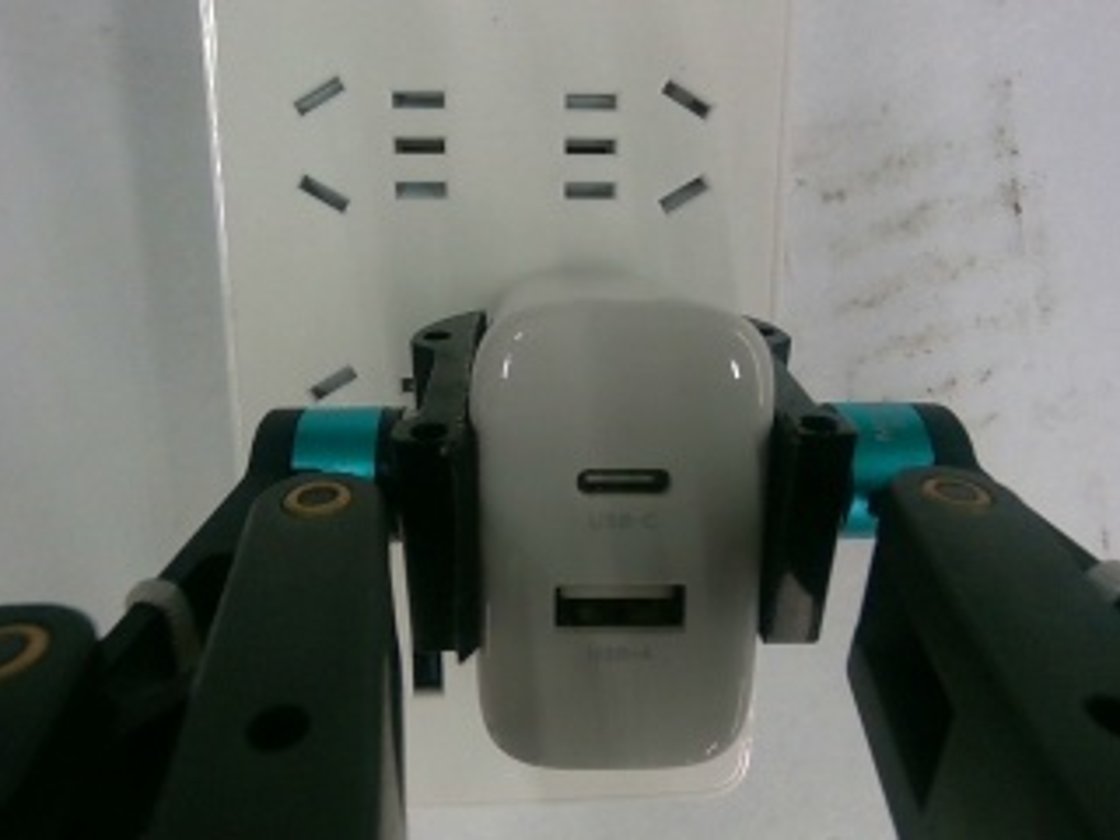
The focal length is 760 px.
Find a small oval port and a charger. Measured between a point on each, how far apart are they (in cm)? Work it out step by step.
Small oval port: at (621, 477), depth ≈ 8.4 cm
Charger: at (617, 526), depth ≈ 8.6 cm
Difference in the image plane ≈ 0.6 cm
Depth difference = 8.6 - 8.4 = 0.2 cm
Total distance = sqrt(difference in the image plane^2 + depth difference^2) = sqrt(0.6^2 + 0.2^2) = 0.6 cm
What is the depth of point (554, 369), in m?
0.083
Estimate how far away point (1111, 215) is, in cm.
14.9
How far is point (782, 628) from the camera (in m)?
0.088
